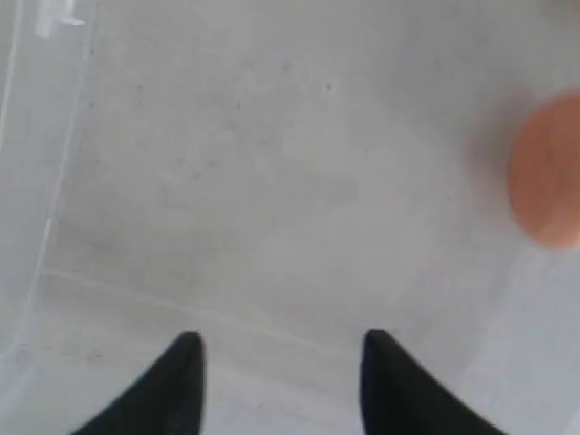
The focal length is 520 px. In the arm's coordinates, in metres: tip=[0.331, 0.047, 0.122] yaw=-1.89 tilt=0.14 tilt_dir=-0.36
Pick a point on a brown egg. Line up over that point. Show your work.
Brown egg: pixel (564, 172)
Spot straight below the gripper: (278, 240)
Offset right in the picture ≈ 0.105 m
Offset up in the picture ≈ 0.038 m
Picture right, in the arm's axes = (cos(yaw), sin(yaw)) = (cos(-1.89), sin(-1.89)) = (-0.314, -0.949)
Picture up, in the arm's axes = (-sin(yaw), cos(yaw)) = (0.949, -0.314)
Move = offset right * picture right + offset up * picture up = 0.105 * (-0.314, -0.949) + 0.038 * (0.949, -0.314) = (0.003, -0.112) m
Target = tip + move = (0.331, 0.047) + (0.003, -0.112) = (0.334, -0.065) m
Length of the move = sqrt(0.003^2 + (-0.112)^2) = 0.112 m
Lined up before the move (within 0.02 m)? 0.112 >= 0.02, so no
